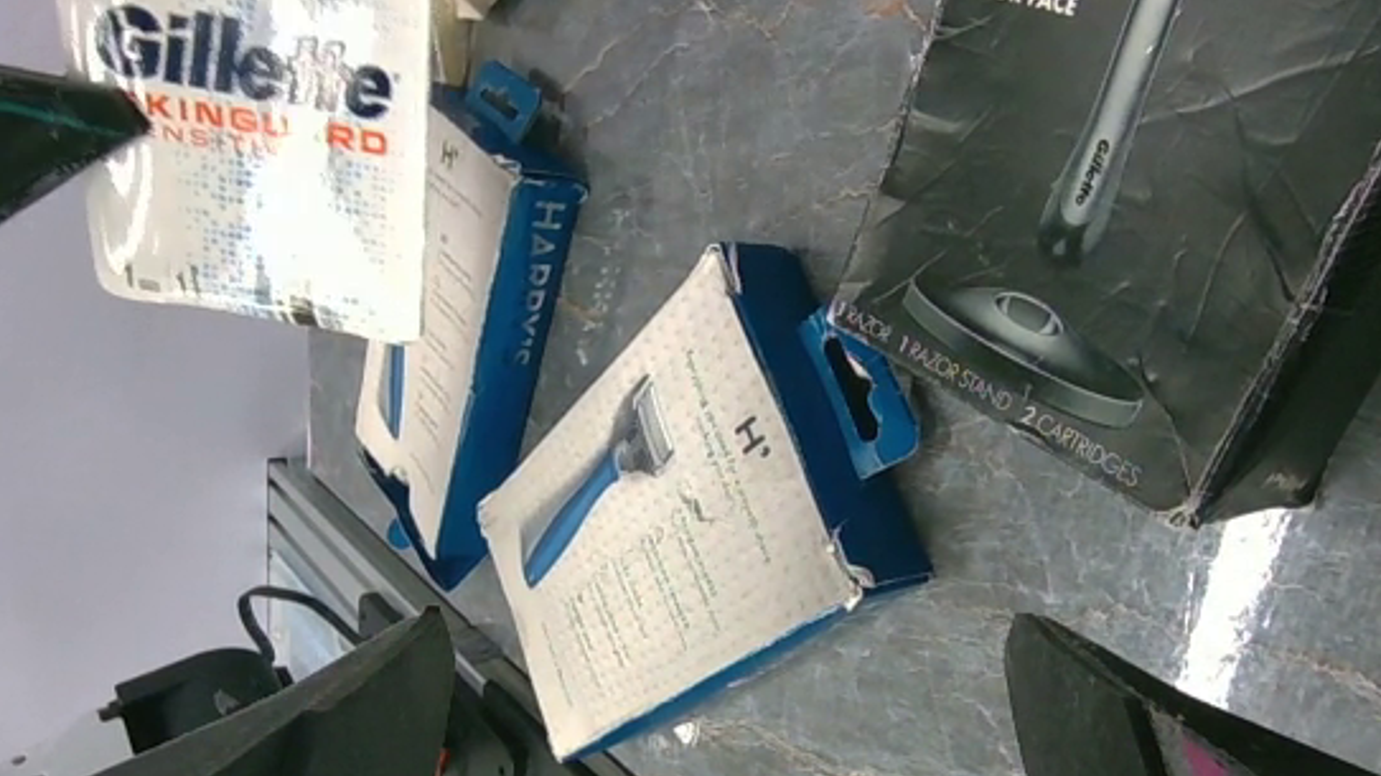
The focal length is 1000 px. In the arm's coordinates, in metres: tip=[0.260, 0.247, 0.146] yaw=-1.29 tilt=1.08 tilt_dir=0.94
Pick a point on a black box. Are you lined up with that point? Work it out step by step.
Black box: pixel (1211, 123)
Going straight down, the gripper lands at: (1156, 551)
Gap right in the picture: about 0.034 m
Gap up in the picture: about 0.082 m
Picture right, in the arm's axes = (cos(yaw), sin(yaw)) = (cos(-1.29), sin(-1.29)) = (0.277, -0.961)
Picture up, in the arm's axes = (-sin(yaw), cos(yaw)) = (0.961, 0.277)
Move = gap right * picture right + gap up * picture up = 0.034 * (0.277, -0.961) + 0.082 * (0.961, 0.277) = (0.088, -0.010) m
New position = tip + move = (0.260, 0.247) + (0.088, -0.010) = (0.348, 0.237) m
Distance to move = sqrt(0.088^2 + (-0.010)^2) = 0.089 m
Lined up (within 0.02 m)? 0.089 >= 0.02, so no
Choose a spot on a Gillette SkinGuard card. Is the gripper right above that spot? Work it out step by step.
Gillette SkinGuard card: pixel (255, 16)
Going straight down, the gripper lands at: (1156, 551)
Gap right in the picture: about -0.179 m
Gap up in the picture: about 0.140 m
Picture right, in the arm's axes = (cos(yaw), sin(yaw)) = (cos(-1.29), sin(-1.29)) = (0.277, -0.961)
Picture up, in the arm's axes = (-sin(yaw), cos(yaw)) = (0.961, 0.277)
Move = gap right * picture right + gap up * picture up = -0.179 * (0.277, -0.961) + 0.140 * (0.961, 0.277) = (0.085, 0.211) m
New position = tip + move = (0.260, 0.247) + (0.085, 0.211) = (0.345, 0.458) m
Distance to move = sqrt(0.085^2 + 0.211^2) = 0.227 m
Lined up (within 0.02 m)? 0.227 >= 0.02, so no
